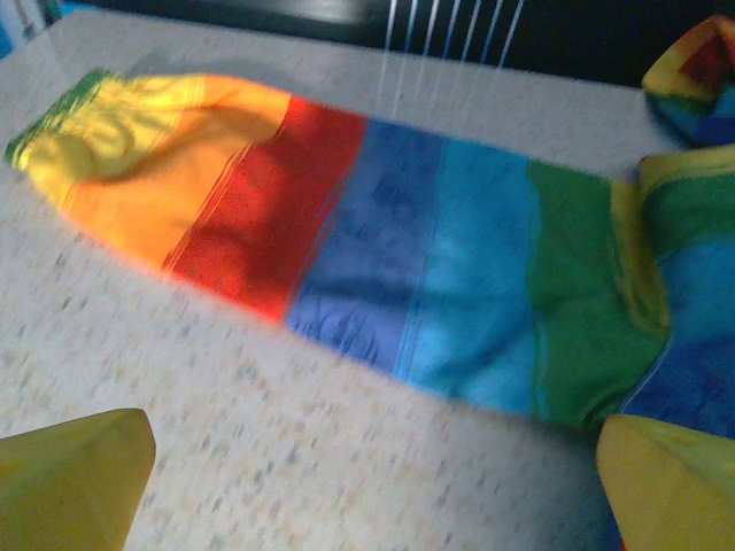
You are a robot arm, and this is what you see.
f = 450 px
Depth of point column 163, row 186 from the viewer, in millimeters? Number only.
216
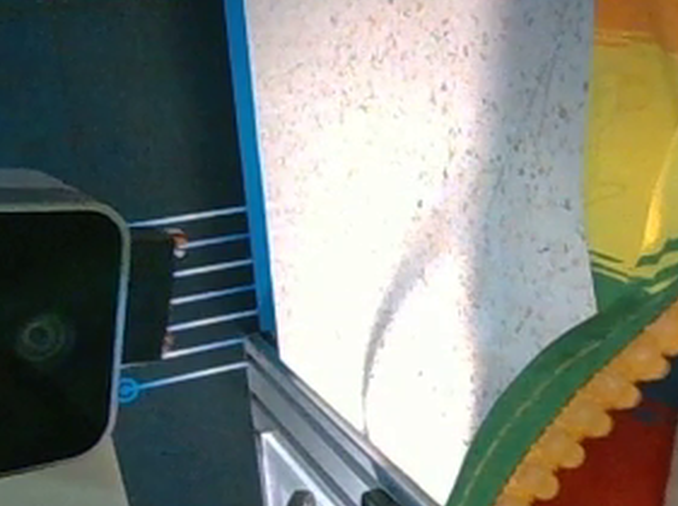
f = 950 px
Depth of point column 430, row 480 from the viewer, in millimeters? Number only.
417
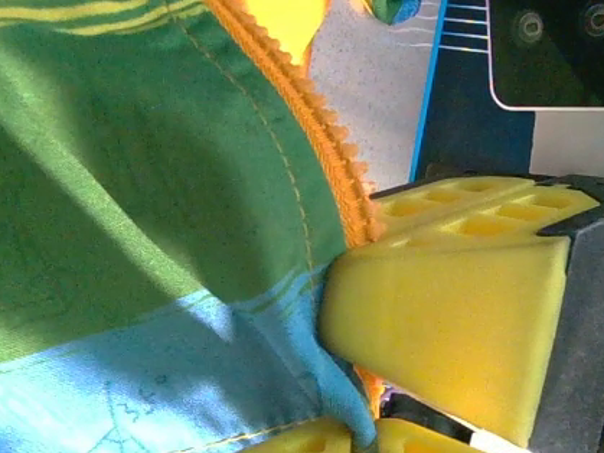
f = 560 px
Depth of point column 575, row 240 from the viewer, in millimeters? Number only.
86
